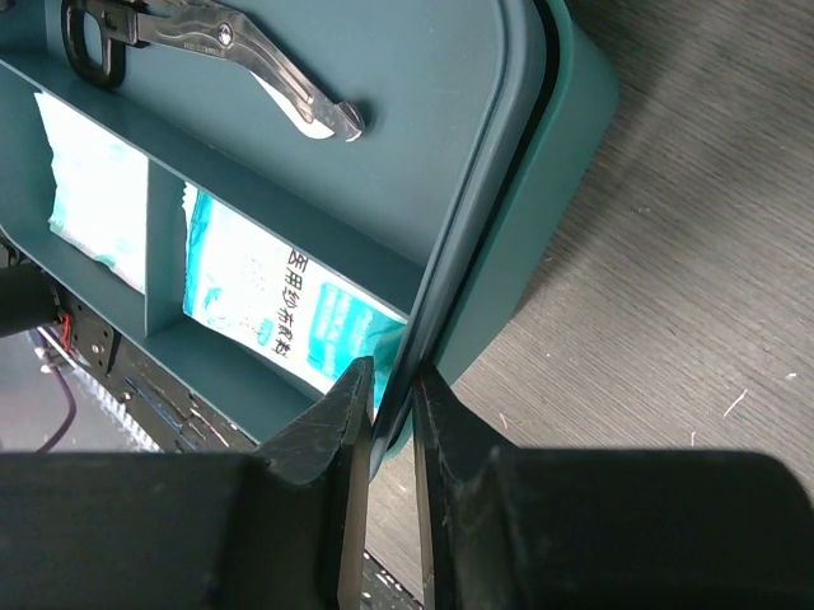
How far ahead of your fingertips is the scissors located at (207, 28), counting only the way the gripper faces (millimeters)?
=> 83 mm
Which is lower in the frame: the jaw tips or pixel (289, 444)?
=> pixel (289, 444)
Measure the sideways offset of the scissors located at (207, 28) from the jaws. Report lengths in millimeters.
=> left: 57 mm
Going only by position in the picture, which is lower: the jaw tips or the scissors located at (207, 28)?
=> the jaw tips
